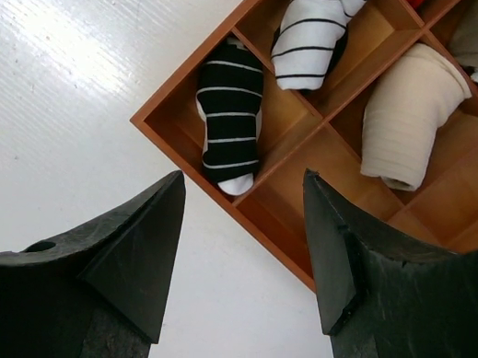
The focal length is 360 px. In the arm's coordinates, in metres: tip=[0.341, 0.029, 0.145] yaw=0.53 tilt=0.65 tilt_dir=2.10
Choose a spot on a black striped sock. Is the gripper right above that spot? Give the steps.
Black striped sock: at (227, 123)
Going straight down, the gripper lands at: (248, 133)
Error right in the picture ≈ -0.013 m
Error up in the picture ≈ 0.008 m
Picture right, in the arm's axes = (cos(yaw), sin(yaw)) = (cos(0.53), sin(0.53)) = (0.863, 0.506)
Picture up, in the arm's axes = (-sin(yaw), cos(yaw)) = (-0.506, 0.863)
Move = error right · picture right + error up · picture up = -0.013 · (0.863, 0.506) + 0.008 · (-0.506, 0.863) = (-0.015, 0.000) m
Goal = tip + move = (0.341, 0.029) + (-0.015, 0.000) = (0.326, 0.029) m
Length of the move = √((-0.015)² + 0.000²) = 0.015 m
Lined up (within 0.02 m)? 0.015 < 0.02, so yes
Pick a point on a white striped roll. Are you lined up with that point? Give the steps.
White striped roll: at (317, 18)
Going straight down, the gripper lands at: (248, 133)
Error right in the picture ≈ 0.041 m
Error up in the picture ≈ 0.071 m
Picture right, in the arm's axes = (cos(yaw), sin(yaw)) = (cos(0.53), sin(0.53)) = (0.863, 0.506)
Picture up, in the arm's axes = (-sin(yaw), cos(yaw)) = (-0.506, 0.863)
Move = error right · picture right + error up · picture up = 0.041 · (0.863, 0.506) + 0.071 · (-0.506, 0.863) = (-0.001, 0.082) m
Goal = tip + move = (0.341, 0.029) + (-0.001, 0.082) = (0.340, 0.111) m
Length of the move = √((-0.001)² + 0.082²) = 0.082 m
Lined up (within 0.02 m)? 0.082 ≥ 0.02, so no
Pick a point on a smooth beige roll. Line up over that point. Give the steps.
Smooth beige roll: at (409, 113)
Going straight down, the gripper lands at: (248, 133)
Error right in the picture ≈ 0.098 m
Error up in the picture ≈ 0.015 m
Picture right, in the arm's axes = (cos(yaw), sin(yaw)) = (cos(0.53), sin(0.53)) = (0.863, 0.506)
Picture up, in the arm's axes = (-sin(yaw), cos(yaw)) = (-0.506, 0.863)
Move = error right · picture right + error up · picture up = 0.098 · (0.863, 0.506) + 0.015 · (-0.506, 0.863) = (0.077, 0.063) m
Goal = tip + move = (0.341, 0.029) + (0.077, 0.063) = (0.418, 0.092) m
Length of the move = √(0.077² + 0.063²) = 0.099 m
Lined up before the move (within 0.02 m)? 0.099 ≥ 0.02, so no
